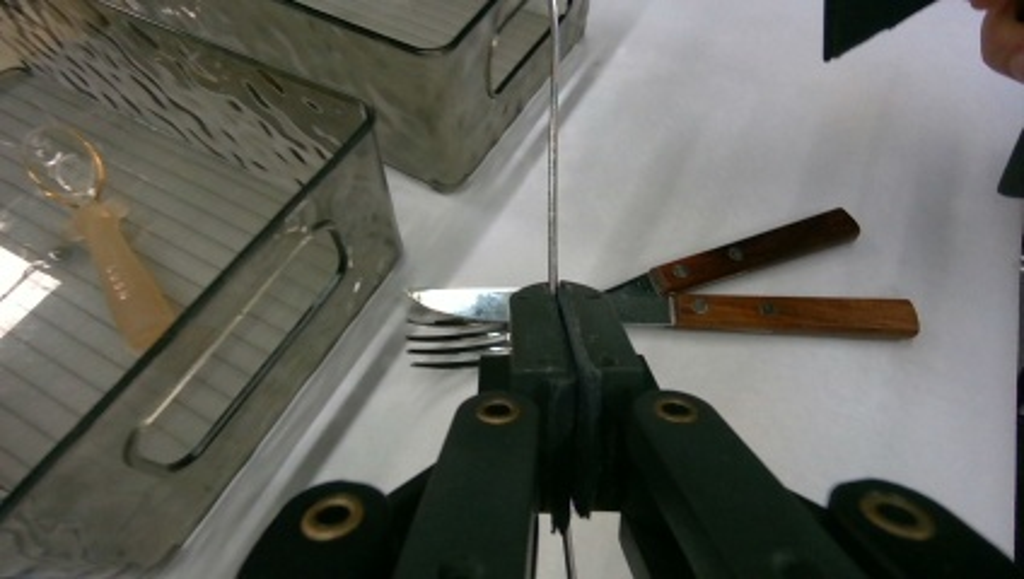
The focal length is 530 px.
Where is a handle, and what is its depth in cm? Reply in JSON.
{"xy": [759, 314], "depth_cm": 20.7}
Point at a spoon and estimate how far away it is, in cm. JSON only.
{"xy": [61, 160], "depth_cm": 25.3}
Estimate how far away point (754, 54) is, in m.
0.305
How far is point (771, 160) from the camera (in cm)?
26.3
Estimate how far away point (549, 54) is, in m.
0.272
